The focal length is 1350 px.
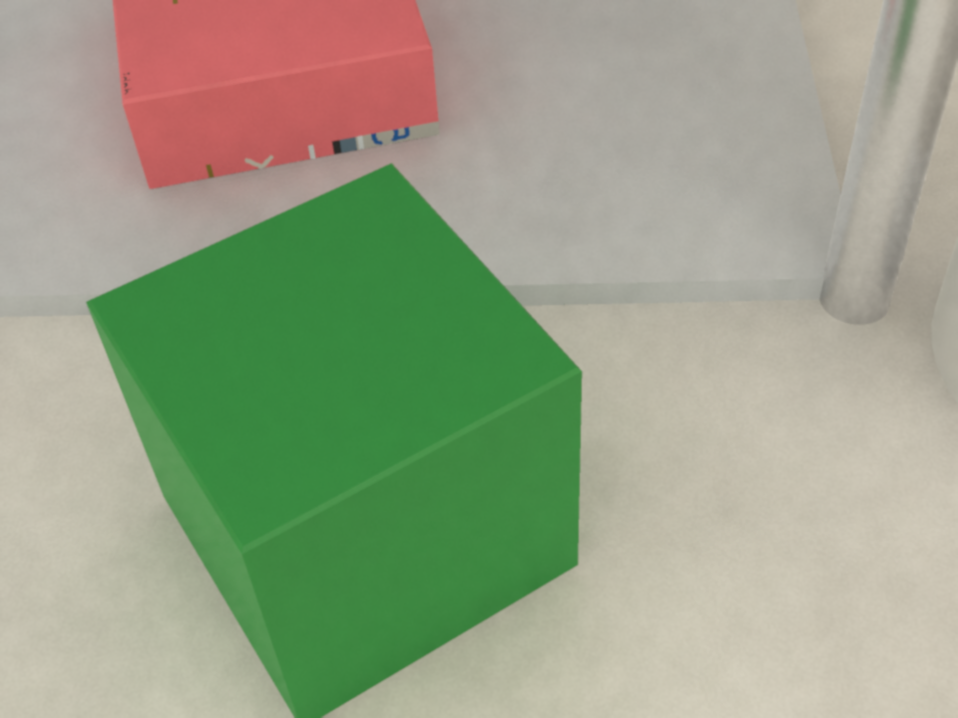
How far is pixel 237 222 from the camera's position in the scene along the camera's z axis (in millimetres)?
329

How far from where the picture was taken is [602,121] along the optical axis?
34.7 centimetres

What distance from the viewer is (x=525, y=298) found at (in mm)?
315

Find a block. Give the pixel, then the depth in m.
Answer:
(352, 433), 0.216 m

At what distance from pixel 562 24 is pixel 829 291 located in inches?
4.62

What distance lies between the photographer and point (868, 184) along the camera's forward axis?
0.912 ft

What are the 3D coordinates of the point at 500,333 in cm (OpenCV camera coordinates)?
(0.4, -0.4, 22.8)

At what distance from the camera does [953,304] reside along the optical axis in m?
0.287

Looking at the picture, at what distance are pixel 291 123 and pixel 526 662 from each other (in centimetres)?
14.8

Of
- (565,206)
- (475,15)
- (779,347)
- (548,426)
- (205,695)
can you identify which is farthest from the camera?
(475,15)

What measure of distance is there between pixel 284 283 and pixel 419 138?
11.6 centimetres

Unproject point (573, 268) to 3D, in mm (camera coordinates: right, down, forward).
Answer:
(22, -21, 314)

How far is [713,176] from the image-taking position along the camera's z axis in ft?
1.089

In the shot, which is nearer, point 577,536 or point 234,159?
point 577,536

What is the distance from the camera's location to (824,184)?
32.8cm

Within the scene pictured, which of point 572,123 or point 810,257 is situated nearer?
point 810,257

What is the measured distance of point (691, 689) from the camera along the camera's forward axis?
253 mm

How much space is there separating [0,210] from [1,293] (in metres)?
0.029
